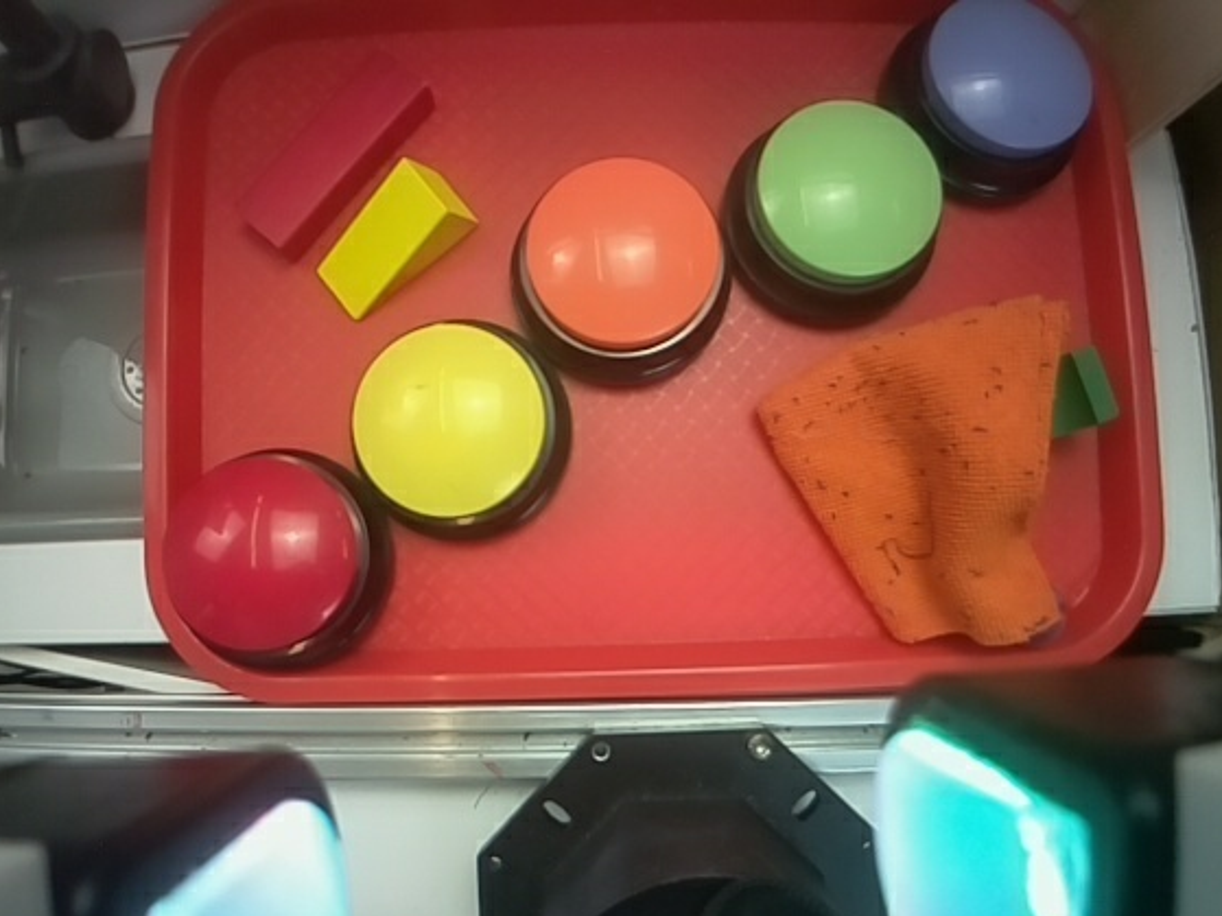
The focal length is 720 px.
need distance the orange button at (619, 254) to the cloth at (927, 473)
Measure in cm. A rough figure will do. Just the number.
14

Tell me the width of the cloth at (927, 473) in the real world. Measure in cm. A rough figure will do. Just the number.
9

the depth at the orange button at (619, 254) (cm)? A rough figure will do. Just the number.
26

What's the depth to the cloth at (927, 473) (cm)? A rough figure will do. Just the number.
26

